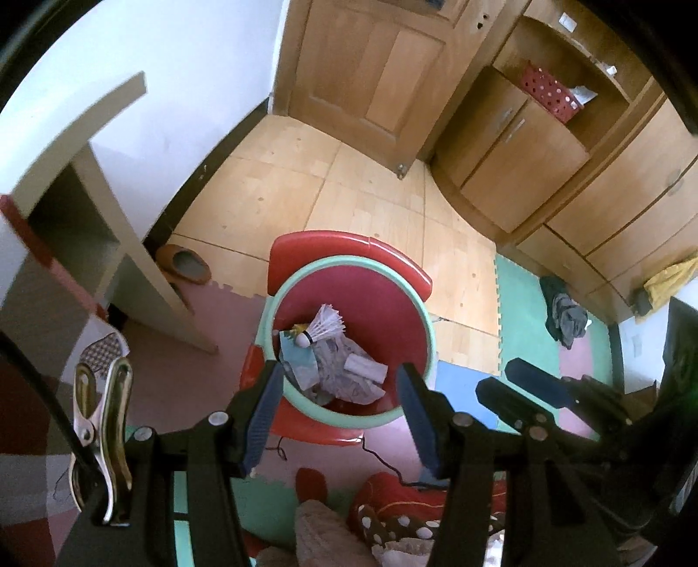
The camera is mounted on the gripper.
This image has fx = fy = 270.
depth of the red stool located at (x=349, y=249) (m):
0.420
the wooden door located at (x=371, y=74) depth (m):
0.898
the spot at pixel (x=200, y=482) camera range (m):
0.049
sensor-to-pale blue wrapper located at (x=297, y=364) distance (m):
0.428
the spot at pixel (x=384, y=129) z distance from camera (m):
1.112
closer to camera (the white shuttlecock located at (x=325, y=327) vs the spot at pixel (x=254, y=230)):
white shuttlecock located at (x=325, y=327)
